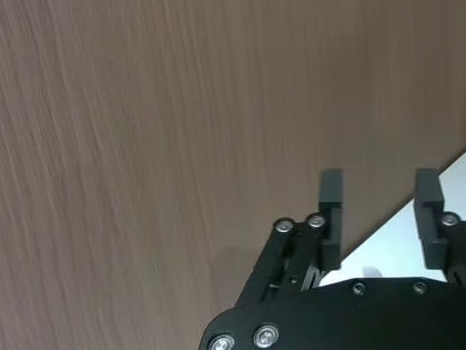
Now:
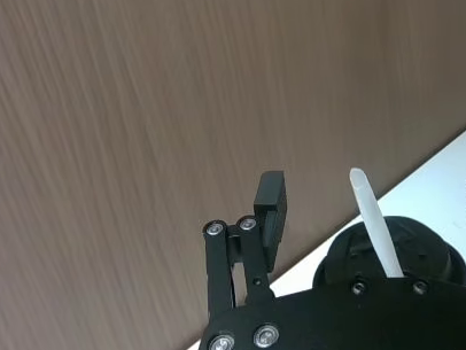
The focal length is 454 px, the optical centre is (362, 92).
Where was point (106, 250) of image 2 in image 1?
[48, 330]
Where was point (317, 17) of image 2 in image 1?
[299, 62]
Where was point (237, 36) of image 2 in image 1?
[214, 81]
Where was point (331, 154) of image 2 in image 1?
[305, 205]
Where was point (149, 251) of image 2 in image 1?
[101, 326]
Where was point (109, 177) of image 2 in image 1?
[60, 243]
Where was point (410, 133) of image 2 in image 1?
[384, 180]
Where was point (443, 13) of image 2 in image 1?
[422, 57]
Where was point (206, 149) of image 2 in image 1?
[173, 206]
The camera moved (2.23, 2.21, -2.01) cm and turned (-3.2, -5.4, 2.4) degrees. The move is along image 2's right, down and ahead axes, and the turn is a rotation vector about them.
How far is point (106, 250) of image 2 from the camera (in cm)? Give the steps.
Match in image 1: (48, 330)
Lens distortion: small
Without the rotation = (48, 330) rotated by (3.2, 5.4, -2.4) degrees = (123, 297)
Parallax in y = 297 - 250 = 47 px
Pixels from centre = 297 - 92 = 205 px
Depth = (focal length * move down - pixels from centre * move ahead) / parallax = (454 * 2.21 - 205 * (-2.01)) / 47 = (1003.34 - (-412.05)) / 47 = 1415.39 / 47 = 30.1 cm
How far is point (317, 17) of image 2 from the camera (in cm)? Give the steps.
Match in image 1: (299, 62)
Lens distortion: small
Without the rotation = (299, 62) rotated by (3.2, 5.4, -2.4) degrees = (340, 39)
Parallax in x = 340 - 317 = 23 px
Pixels from centre = 340 - 362 = -22 px
Depth = (focal length * move right - pixels from centre * move ahead) / parallax = (454 * 2.23 - (-22) * (-2.01)) / 23 = (1012.42 - 44.22) / 23 = 968.2 / 23 = 42.1 cm
